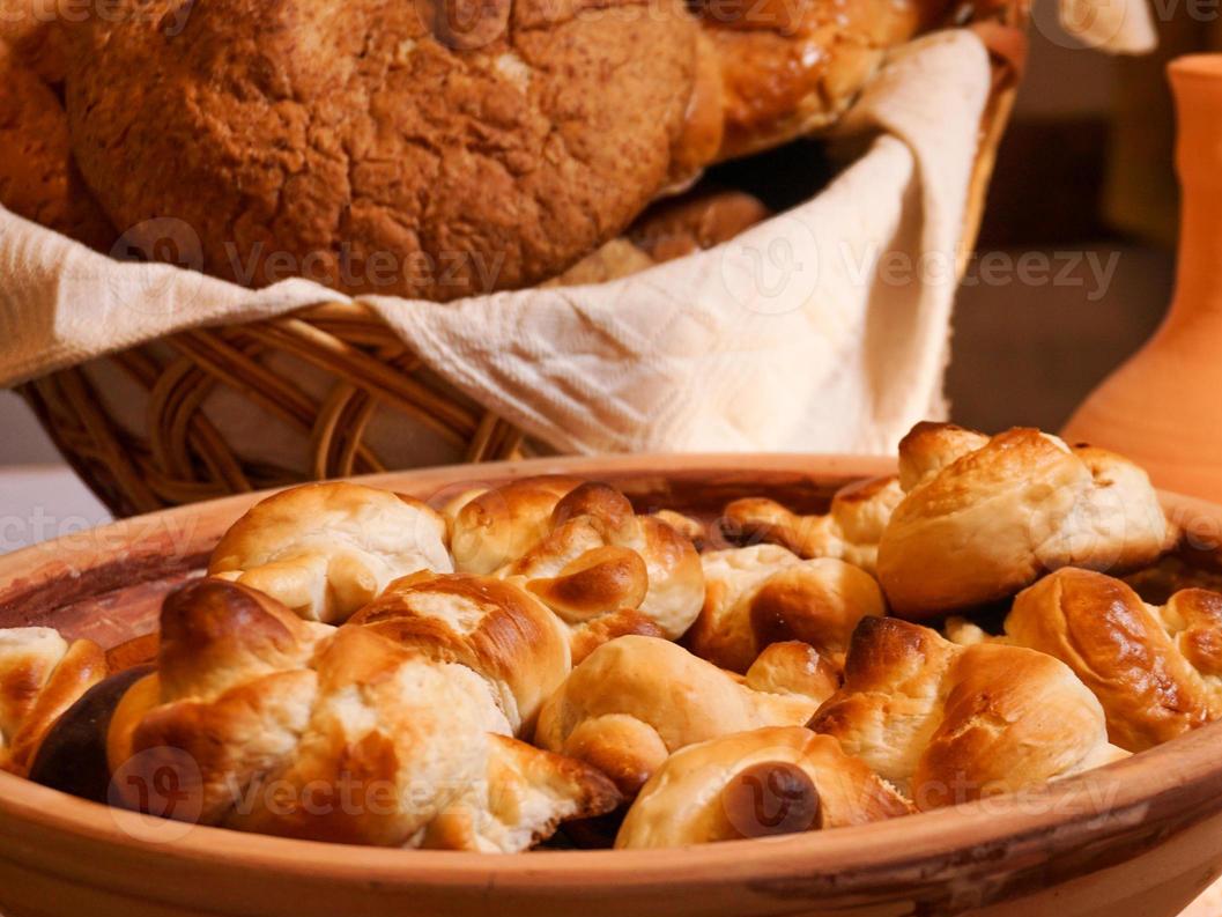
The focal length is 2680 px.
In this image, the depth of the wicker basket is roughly 90.9 cm.
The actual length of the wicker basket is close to 33.7 cm.
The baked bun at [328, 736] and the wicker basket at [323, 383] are 30.1 cm apart.
